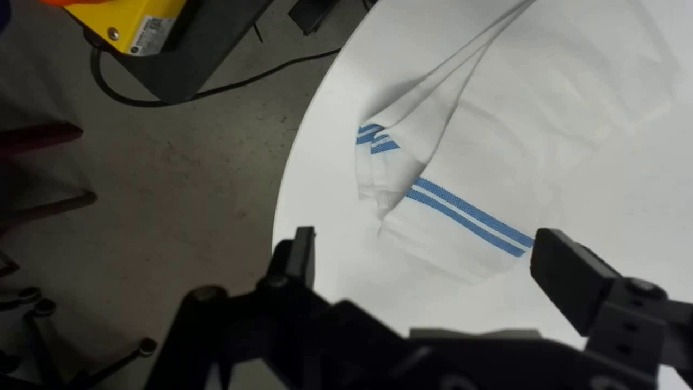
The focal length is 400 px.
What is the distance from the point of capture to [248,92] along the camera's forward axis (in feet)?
4.045

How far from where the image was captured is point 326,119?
41.1 cm

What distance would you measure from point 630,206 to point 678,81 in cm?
11.7

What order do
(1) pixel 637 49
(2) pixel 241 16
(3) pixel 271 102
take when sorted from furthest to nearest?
(3) pixel 271 102 > (2) pixel 241 16 > (1) pixel 637 49

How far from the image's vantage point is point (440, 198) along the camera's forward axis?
39.9 centimetres

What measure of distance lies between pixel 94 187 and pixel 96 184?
1.4 centimetres

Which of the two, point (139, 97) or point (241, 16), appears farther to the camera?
point (139, 97)

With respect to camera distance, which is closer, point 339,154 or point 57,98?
point 339,154

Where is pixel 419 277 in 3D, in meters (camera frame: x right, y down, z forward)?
(0.085, 0.097, 0.466)

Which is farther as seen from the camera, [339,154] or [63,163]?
[63,163]

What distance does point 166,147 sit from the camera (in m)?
1.337

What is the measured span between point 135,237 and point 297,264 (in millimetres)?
1571

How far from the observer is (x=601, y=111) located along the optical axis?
349 millimetres

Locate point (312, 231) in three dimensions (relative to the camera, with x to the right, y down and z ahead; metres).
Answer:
(-0.013, 0.014, 0.151)

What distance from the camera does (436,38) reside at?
36.0 cm

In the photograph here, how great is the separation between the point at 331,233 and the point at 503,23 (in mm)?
272

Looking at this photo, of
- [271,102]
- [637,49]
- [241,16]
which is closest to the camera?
[637,49]

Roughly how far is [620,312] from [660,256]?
0.390 meters

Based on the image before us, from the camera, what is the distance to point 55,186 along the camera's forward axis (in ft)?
4.775

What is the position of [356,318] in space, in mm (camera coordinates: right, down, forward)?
(2, 29, 93)

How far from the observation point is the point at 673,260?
39.5 cm

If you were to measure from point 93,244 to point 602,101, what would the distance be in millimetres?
1697

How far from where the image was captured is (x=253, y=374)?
1.567 metres
